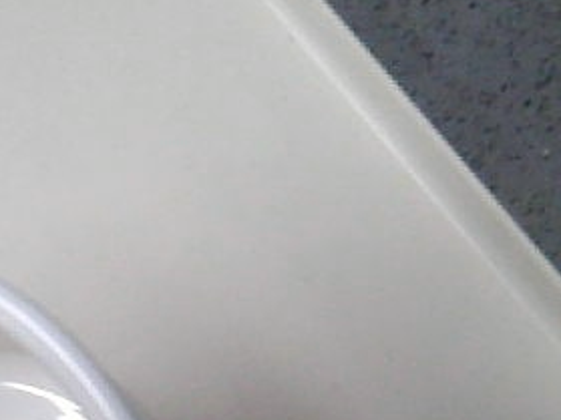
sensor-to-surface at 495,183 distance (mm): 298
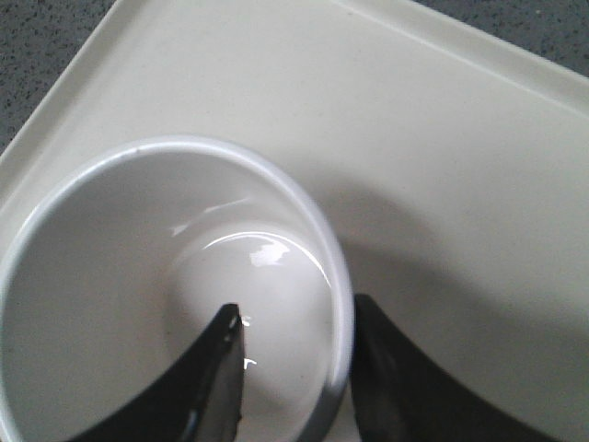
sensor-to-surface at 248,131 distance (mm): 207
